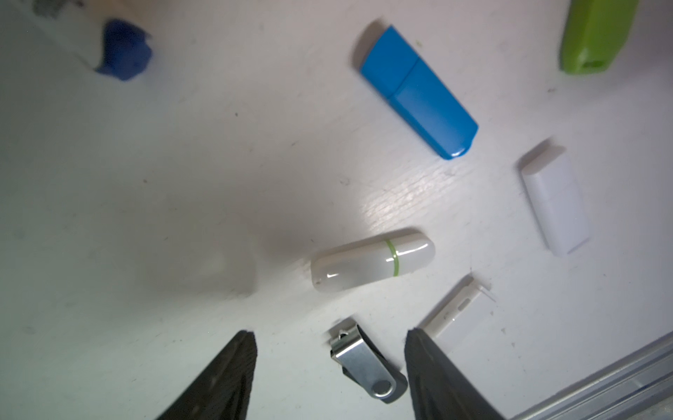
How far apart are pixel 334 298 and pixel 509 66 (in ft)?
0.394

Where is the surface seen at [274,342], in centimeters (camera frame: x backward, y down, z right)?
(-12.5, 6.7, -3.1)

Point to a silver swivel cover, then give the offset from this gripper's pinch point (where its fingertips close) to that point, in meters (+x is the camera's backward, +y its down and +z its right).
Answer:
(368,366), offset (-0.031, 0.030, 0.018)

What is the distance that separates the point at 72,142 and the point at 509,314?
0.220 metres

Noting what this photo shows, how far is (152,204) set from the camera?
0.094 meters

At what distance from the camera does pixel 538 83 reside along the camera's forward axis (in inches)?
3.75

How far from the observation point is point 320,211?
10.4 cm

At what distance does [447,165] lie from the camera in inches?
4.06

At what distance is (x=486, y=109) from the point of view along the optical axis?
97 mm

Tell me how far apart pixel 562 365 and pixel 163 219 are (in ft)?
0.846

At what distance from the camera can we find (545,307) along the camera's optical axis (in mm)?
141

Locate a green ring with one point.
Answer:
[371, 267]

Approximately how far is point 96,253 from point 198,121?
0.069 m

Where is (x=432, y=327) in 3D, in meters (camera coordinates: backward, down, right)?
(-0.132, 0.063, 0.055)

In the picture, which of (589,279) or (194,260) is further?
(589,279)

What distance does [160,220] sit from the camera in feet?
0.316

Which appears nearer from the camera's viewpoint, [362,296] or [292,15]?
[292,15]

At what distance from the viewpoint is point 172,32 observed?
77 mm
